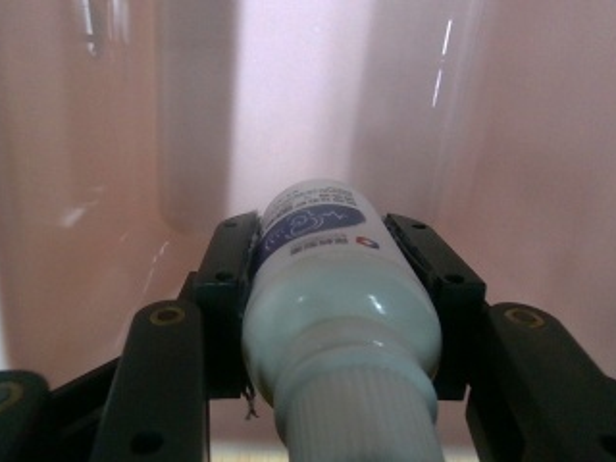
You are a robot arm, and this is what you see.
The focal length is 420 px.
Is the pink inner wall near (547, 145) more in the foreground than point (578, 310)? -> Yes.
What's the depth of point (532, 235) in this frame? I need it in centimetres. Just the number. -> 23.5
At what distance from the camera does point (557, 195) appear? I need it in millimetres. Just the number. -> 227
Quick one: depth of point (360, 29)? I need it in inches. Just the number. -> 7.4
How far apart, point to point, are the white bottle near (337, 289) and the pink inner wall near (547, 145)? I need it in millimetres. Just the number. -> 192
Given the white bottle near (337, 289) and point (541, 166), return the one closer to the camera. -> white bottle near (337, 289)
